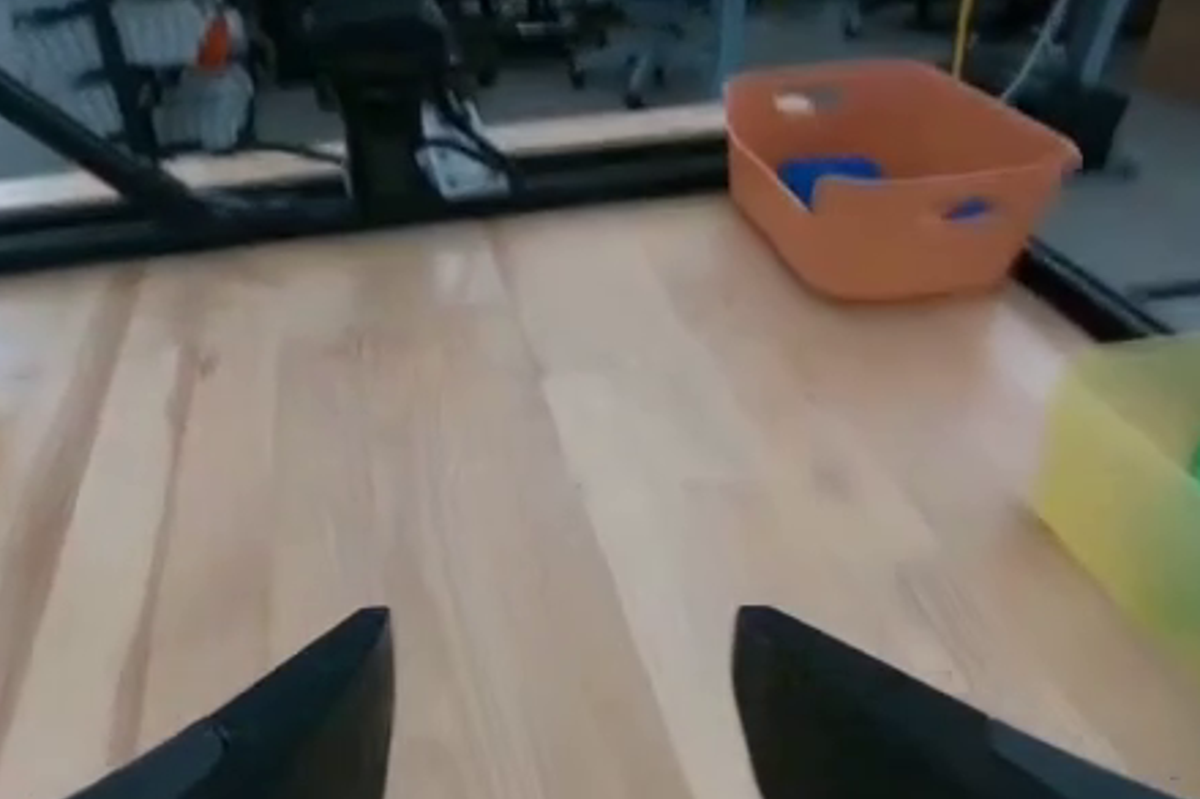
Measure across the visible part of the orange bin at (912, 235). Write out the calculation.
Real span ≈ 18.8 cm
Edge pixels: (732, 179), (1059, 179)
Apparent span = 1059 - 732 = 327 px
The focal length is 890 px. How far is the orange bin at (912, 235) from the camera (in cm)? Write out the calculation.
Depth = focal length × real span / apparent span = 890 × 18.8 / 327 = 51.2 cm
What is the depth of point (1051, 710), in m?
0.30
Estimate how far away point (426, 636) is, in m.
0.34
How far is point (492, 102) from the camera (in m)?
3.44
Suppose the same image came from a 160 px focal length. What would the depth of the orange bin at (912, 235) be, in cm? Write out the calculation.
Depth = focal length × real span / apparent span = 160 × 18.8 / 327 = 9.2 cm
